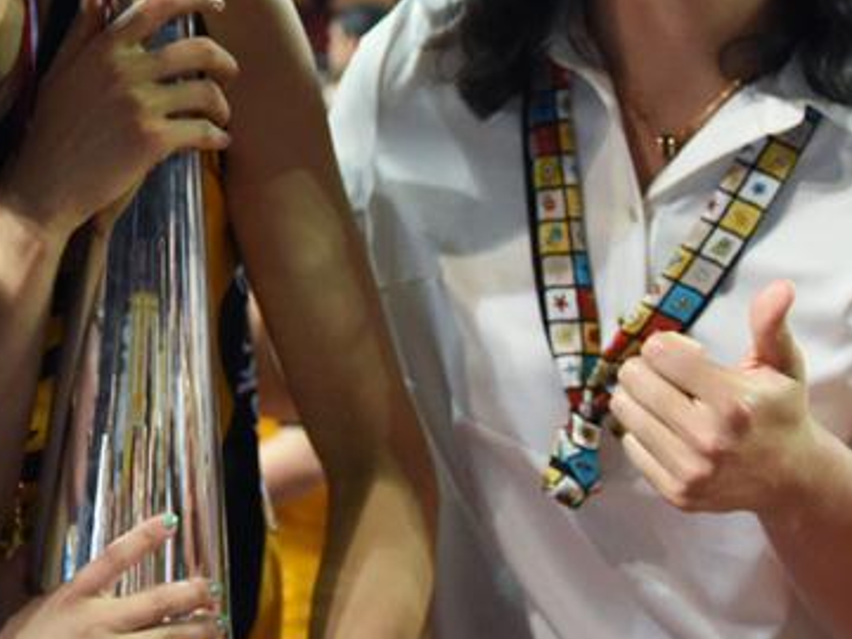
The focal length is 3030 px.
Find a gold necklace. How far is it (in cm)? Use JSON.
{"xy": [682, 131], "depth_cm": 170.2}
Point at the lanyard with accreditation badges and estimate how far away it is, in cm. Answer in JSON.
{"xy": [659, 301], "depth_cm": 161.7}
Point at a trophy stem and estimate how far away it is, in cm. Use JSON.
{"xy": [143, 476], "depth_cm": 149.3}
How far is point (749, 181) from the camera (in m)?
1.64
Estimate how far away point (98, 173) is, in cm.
149.1
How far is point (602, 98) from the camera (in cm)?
170.9
